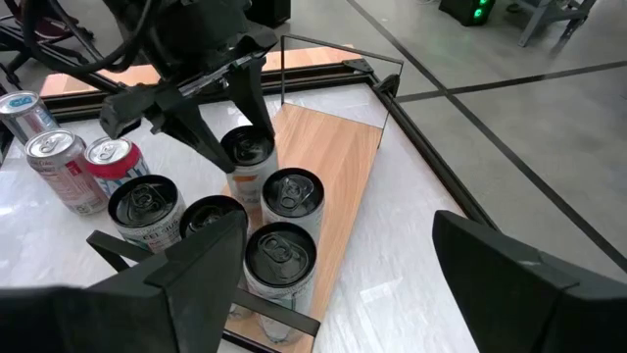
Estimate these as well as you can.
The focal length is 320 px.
(1) With y measured upward from the image's bottom edge, is the y of the black-topped can at pixel <147, 204> greater than the y of the silver can at pixel <55, 147>?
Solution: no
(2) If the two objects were slid sideways until they lined up along the camera's line of sight, which would block the other from view, the silver can at pixel <55, 147> or the black-topped can at pixel <147, 204>?
Solution: the black-topped can
(3) Should a hand pushing the silver can at pixel <55, 147> toward the gripper rest on its right side, camera's view?
Solution: no
